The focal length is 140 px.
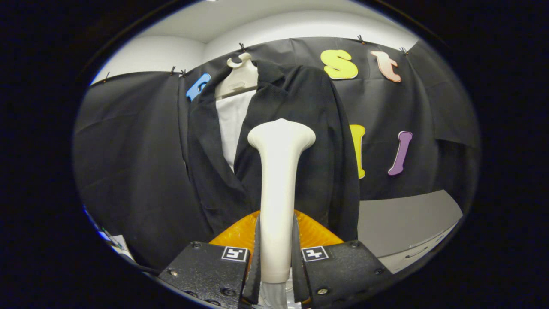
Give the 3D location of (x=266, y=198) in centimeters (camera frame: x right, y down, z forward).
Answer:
(-1.1, 4.5, 12.3)

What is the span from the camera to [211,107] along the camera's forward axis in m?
0.285

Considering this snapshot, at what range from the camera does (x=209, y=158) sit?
26.9cm

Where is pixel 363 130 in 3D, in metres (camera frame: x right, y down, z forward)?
(0.412, -0.143, 0.570)

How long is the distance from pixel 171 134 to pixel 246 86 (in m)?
0.848

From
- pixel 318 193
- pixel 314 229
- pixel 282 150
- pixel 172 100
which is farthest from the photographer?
pixel 172 100

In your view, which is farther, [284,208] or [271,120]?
[271,120]

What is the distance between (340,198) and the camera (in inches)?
9.64

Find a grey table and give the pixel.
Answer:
(403,223)

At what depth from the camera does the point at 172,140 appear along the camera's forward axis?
764 millimetres

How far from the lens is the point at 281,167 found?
13.4 cm

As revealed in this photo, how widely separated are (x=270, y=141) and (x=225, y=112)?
200 mm

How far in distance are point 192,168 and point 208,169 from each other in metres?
0.076

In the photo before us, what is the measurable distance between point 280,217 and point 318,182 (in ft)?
0.478

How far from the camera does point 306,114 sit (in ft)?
0.766

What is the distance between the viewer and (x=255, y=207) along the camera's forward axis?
274mm

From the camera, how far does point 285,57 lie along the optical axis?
1.942ft

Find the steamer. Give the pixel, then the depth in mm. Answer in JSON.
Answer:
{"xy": [279, 180], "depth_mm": 128}

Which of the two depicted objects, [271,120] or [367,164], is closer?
[271,120]
